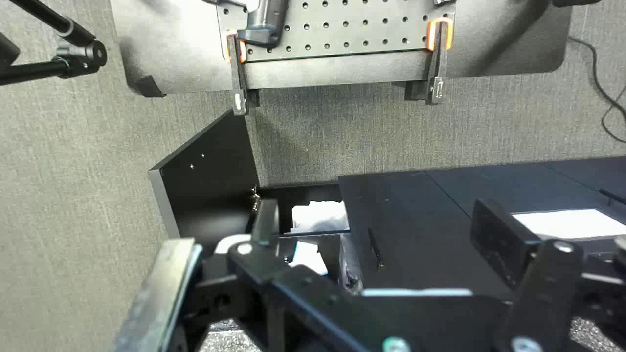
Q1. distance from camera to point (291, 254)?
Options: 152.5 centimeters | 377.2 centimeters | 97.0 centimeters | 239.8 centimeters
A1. 97.0 centimeters

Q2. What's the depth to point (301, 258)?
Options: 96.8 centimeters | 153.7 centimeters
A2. 96.8 centimeters

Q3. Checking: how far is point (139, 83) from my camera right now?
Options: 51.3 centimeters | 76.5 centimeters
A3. 51.3 centimeters

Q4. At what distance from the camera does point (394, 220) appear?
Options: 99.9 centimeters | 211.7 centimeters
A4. 99.9 centimeters

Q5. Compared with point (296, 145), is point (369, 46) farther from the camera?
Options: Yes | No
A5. No

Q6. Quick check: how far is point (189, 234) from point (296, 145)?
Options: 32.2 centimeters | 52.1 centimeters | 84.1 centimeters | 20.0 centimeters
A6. 84.1 centimeters

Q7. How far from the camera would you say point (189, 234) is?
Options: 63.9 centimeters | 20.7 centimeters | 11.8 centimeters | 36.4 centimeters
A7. 63.9 centimeters

